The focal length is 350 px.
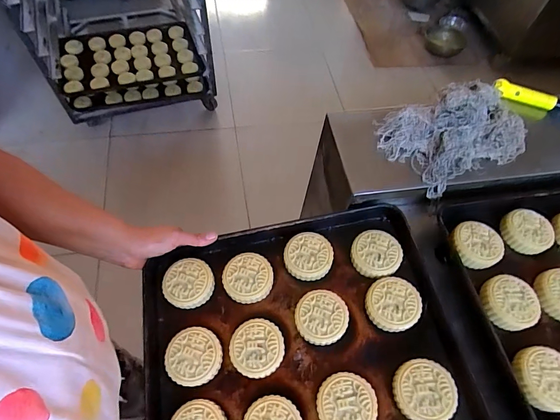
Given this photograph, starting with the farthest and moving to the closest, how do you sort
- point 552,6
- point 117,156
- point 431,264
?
point 552,6 > point 117,156 > point 431,264

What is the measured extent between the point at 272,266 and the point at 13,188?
32.7 centimetres

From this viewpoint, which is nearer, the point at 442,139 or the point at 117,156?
the point at 442,139

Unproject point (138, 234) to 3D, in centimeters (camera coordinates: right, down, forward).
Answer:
(-18.4, 3.2, 45.8)

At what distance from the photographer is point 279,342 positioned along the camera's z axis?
457mm

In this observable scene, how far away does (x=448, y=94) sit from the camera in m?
0.580

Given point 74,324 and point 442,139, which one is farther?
point 442,139

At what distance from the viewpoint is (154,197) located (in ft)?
6.049

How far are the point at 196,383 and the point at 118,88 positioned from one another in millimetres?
1416

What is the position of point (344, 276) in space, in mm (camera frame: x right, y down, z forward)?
(95, 99, 521)

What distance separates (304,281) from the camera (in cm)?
51.7

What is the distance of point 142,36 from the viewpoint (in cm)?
156.4

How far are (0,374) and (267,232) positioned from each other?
365 mm

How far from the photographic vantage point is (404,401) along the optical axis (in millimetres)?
420

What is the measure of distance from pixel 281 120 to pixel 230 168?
36.6cm

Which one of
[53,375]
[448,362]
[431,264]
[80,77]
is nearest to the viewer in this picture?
[53,375]

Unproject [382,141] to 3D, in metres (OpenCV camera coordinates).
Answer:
(0.172, -0.115, 0.590)

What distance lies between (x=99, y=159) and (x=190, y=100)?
53.2 cm

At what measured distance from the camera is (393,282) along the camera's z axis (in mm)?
489

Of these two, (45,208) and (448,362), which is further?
(448,362)

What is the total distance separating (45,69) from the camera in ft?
4.310

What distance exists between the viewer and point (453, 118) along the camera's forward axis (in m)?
0.568

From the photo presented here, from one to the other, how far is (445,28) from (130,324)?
2.693 meters
